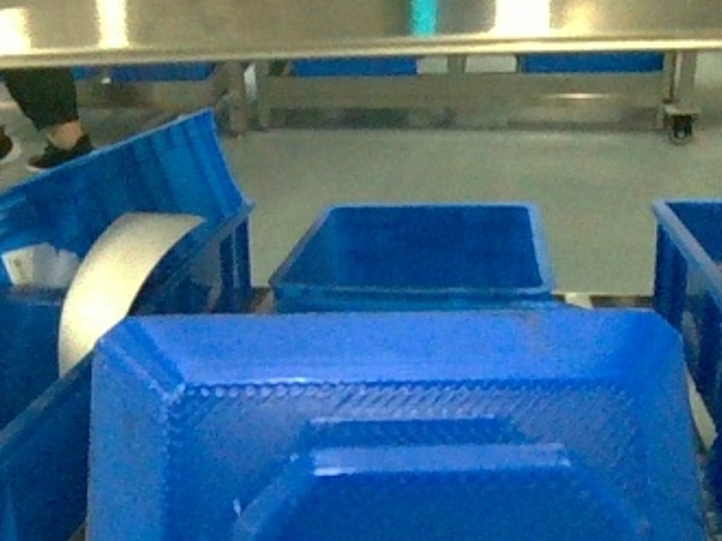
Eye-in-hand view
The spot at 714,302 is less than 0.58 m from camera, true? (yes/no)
No.
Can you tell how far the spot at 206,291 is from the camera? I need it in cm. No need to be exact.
118 cm.
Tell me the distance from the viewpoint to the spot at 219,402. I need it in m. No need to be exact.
0.06 m.
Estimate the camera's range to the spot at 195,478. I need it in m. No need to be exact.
0.06 m.
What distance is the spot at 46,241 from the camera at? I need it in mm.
1015 mm.
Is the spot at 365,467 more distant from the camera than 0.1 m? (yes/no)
No.
